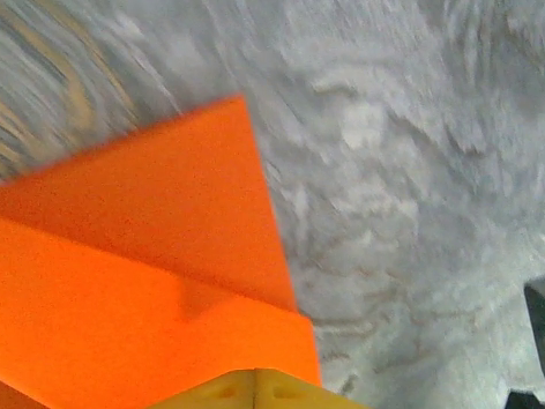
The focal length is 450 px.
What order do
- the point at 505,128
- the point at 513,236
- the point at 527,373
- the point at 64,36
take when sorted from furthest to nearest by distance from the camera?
the point at 527,373, the point at 513,236, the point at 505,128, the point at 64,36

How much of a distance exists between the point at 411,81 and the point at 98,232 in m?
0.124

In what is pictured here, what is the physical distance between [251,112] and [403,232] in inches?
3.35

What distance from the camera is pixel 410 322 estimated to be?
182mm

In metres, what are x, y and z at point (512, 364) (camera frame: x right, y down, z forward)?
(0.141, 0.094, 0.270)

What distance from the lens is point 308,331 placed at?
138 millimetres

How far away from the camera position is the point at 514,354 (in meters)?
0.271

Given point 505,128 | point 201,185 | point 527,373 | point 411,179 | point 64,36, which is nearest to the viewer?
point 64,36

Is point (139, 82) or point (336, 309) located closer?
point (139, 82)

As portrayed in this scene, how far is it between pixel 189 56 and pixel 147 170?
0.028 metres

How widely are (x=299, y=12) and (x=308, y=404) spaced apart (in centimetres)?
10.0

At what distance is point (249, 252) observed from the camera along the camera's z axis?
0.120 metres

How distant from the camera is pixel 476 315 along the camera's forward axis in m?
0.227

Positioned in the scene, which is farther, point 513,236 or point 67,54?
point 513,236

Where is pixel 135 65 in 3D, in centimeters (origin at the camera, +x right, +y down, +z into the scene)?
(-2.9, -2.9, 9.4)

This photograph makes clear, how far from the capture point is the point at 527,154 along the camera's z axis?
251mm

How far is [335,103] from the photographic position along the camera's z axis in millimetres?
139

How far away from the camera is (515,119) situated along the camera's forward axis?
0.235 meters

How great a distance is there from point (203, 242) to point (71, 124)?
0.132 ft

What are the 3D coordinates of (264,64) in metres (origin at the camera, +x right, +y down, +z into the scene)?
(-0.002, -0.036, 0.119)

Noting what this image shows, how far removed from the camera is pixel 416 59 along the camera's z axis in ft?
0.550

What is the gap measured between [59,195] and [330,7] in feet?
0.307

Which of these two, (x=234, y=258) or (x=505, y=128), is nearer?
(x=234, y=258)
